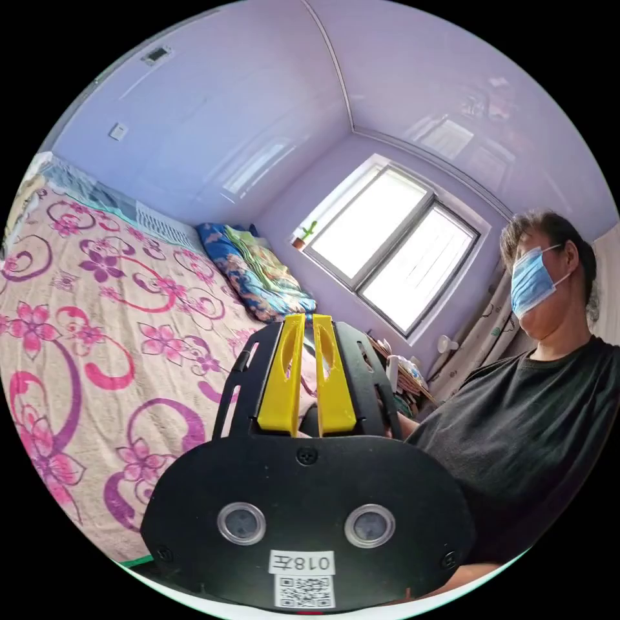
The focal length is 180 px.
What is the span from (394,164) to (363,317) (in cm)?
206.7

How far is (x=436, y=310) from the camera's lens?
5.209 ft

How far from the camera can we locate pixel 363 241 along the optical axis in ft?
6.001

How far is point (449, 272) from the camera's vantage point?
163.6 cm

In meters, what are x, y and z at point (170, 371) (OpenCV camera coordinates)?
(-0.332, 0.128, 0.332)

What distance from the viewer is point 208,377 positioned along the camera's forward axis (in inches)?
16.52

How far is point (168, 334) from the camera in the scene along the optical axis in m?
0.412

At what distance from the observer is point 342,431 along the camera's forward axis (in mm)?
62

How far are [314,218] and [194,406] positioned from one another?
2.066 meters

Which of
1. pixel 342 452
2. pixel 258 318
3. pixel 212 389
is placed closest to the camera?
pixel 342 452

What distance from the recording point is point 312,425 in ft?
1.877

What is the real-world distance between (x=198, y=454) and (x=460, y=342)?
187.8 cm

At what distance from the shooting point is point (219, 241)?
1.295 m

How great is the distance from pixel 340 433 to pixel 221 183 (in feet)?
6.824

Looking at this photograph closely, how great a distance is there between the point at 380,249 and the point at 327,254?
580 millimetres

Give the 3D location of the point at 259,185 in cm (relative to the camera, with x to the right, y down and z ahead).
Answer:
(-60.8, -149.3, 171.2)

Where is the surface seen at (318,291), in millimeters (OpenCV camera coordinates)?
(56, -249, 1799)

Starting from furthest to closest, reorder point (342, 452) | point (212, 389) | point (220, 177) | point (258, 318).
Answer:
point (220, 177), point (258, 318), point (212, 389), point (342, 452)

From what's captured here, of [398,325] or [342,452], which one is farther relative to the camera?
[398,325]

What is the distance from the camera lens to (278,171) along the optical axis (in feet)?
5.685

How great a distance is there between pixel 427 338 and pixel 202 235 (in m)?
2.312

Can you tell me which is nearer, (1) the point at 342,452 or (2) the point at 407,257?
(1) the point at 342,452
